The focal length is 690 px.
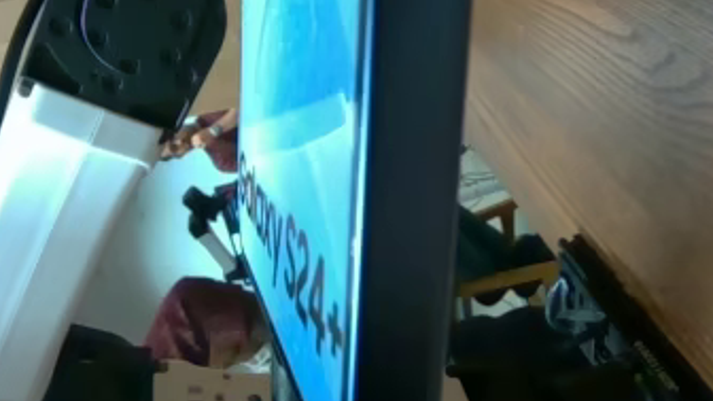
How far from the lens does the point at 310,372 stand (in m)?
0.073

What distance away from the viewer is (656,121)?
443 millimetres

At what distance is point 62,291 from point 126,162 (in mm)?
70

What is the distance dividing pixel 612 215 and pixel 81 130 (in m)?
0.415

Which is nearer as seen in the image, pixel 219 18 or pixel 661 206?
pixel 219 18

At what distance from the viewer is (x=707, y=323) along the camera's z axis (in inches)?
17.39

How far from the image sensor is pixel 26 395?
303 millimetres

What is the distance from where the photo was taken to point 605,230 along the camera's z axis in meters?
0.552

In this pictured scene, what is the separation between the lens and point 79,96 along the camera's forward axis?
232 millimetres

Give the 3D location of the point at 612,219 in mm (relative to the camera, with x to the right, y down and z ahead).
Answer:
(193, 15, 534)

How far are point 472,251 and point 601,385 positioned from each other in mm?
1621

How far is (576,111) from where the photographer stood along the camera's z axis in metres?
0.551

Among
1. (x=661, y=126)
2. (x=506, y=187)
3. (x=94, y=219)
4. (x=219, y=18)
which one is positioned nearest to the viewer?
(x=219, y=18)

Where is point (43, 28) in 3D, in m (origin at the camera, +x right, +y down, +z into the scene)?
(-0.101, -0.055, 0.216)

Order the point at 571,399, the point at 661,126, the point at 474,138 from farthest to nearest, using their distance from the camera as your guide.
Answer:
1. the point at 474,138
2. the point at 571,399
3. the point at 661,126

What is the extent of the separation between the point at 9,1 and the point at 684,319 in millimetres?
775

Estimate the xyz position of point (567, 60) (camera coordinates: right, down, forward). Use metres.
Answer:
(0.164, -0.109, 0.547)

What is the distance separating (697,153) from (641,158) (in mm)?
60

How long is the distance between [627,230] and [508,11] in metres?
0.239

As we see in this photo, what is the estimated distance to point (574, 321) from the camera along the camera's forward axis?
573 mm

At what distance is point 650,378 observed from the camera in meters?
0.481
